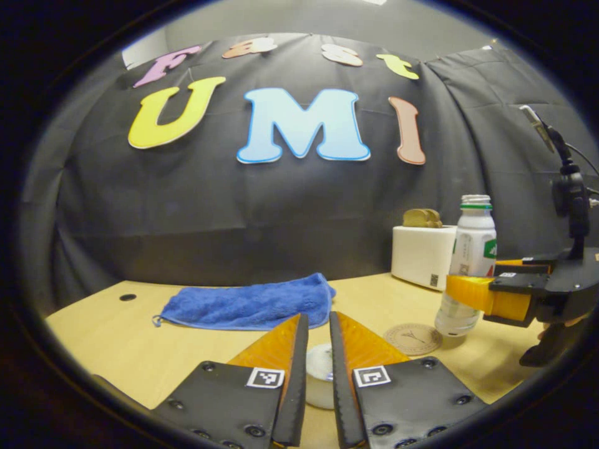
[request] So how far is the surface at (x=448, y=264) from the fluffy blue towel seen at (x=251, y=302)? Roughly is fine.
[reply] 47 centimetres
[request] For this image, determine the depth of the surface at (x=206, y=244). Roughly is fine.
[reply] 58 centimetres
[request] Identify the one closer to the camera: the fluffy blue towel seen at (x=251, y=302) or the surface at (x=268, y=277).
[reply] the fluffy blue towel seen at (x=251, y=302)
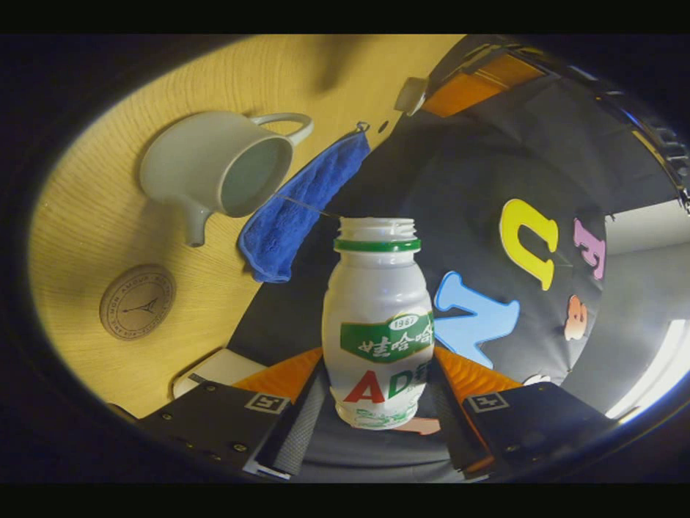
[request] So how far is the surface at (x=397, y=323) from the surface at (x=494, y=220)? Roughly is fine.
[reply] 54 centimetres
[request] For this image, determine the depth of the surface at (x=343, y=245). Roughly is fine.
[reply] 10 centimetres
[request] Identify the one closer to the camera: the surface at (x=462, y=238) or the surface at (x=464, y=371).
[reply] the surface at (x=464, y=371)
